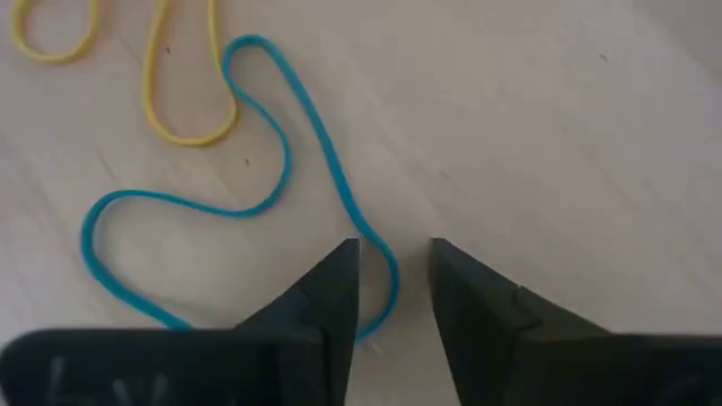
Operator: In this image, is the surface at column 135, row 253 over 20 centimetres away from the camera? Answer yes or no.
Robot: no
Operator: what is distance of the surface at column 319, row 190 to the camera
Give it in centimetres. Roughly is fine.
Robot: 11 centimetres
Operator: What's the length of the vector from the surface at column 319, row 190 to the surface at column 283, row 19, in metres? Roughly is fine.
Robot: 0.06 metres
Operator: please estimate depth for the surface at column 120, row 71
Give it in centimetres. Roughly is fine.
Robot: 11 centimetres
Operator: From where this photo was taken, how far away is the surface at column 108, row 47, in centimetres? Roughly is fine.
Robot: 12 centimetres
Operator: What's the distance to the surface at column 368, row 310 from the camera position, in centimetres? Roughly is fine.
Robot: 10 centimetres
